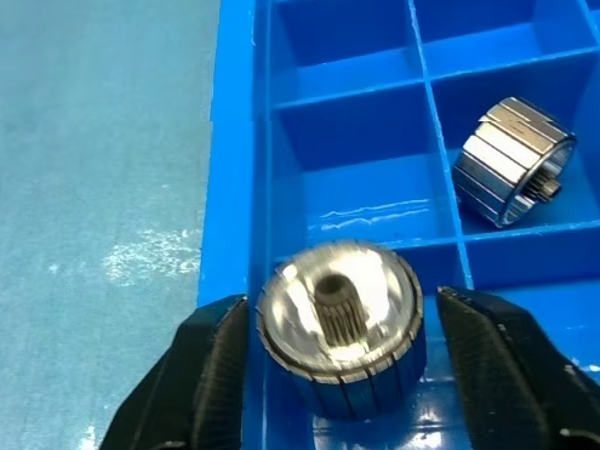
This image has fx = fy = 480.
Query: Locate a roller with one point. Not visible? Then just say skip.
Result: (342, 326)
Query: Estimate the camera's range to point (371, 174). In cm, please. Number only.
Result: 17.4
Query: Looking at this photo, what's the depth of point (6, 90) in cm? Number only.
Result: 29.7
